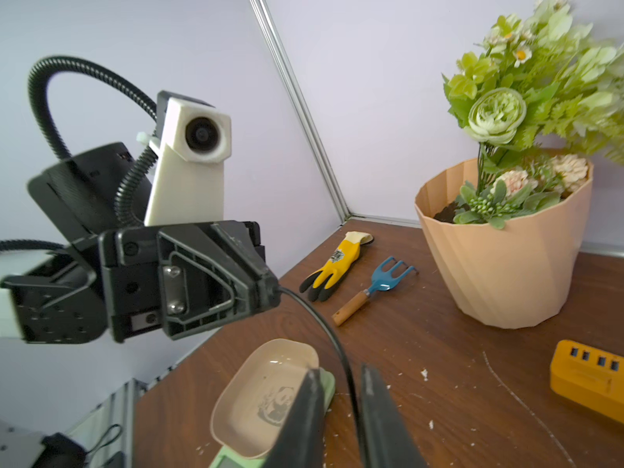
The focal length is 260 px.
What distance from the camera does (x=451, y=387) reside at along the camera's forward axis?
32.5cm

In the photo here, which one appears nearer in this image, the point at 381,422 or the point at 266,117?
the point at 381,422

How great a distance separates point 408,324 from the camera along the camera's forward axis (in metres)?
0.434

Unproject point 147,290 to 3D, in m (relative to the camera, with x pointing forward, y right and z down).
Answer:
(0.178, -0.105, 0.034)

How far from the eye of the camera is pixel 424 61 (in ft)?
1.524

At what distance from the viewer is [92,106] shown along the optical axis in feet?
1.855

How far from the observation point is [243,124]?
724 mm

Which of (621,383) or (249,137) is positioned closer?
(621,383)

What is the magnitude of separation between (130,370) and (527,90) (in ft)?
3.007

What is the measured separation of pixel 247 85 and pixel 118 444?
784mm

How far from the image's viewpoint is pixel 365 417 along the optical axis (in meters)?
0.071

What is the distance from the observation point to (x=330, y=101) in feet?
2.334

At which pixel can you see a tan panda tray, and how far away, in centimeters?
(266, 396), 40.9 centimeters

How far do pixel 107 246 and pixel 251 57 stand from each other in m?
0.708

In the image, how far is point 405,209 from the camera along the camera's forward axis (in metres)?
0.703

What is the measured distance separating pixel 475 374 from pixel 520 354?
0.206ft

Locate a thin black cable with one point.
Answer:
[330,331]

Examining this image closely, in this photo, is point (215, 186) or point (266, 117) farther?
point (266, 117)

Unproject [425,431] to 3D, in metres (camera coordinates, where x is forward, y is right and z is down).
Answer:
(0.302, 0.137, 0.221)
